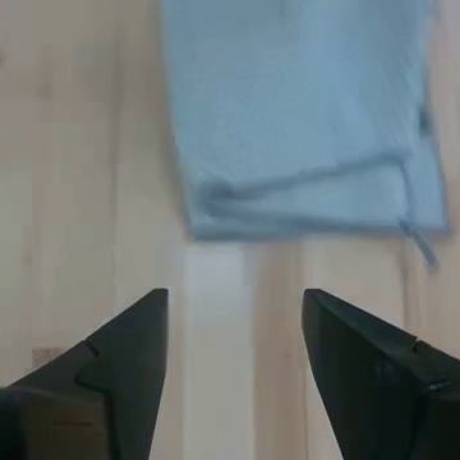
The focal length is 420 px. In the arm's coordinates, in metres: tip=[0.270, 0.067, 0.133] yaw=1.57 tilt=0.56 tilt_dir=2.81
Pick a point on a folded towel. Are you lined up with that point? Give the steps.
Folded towel: at (306, 115)
Spot straight below the gripper: (166, 301)
Offset right in the picture ≈ 0.099 m
Offset up in the picture ≈ 0.132 m
Picture right, in the arm's axes = (cos(yaw), sin(yaw)) = (cos(1.57), sin(1.57)) = (0.001, 1.000)
Picture up, in the arm's axes = (-sin(yaw), cos(yaw)) = (-1.000, 0.001)
Move = offset right × picture right + offset up × picture up = 0.099 × (0.001, 1.000) + 0.132 × (-1.000, 0.001) = (-0.132, 0.099) m
New position = tip + move = (0.270, 0.067) + (-0.132, 0.099) = (0.138, 0.166) m
Length of the move = √((-0.132)² + 0.099²) = 0.165 m
Lined up (within 0.02 m)? 0.165 ≥ 0.02, so no
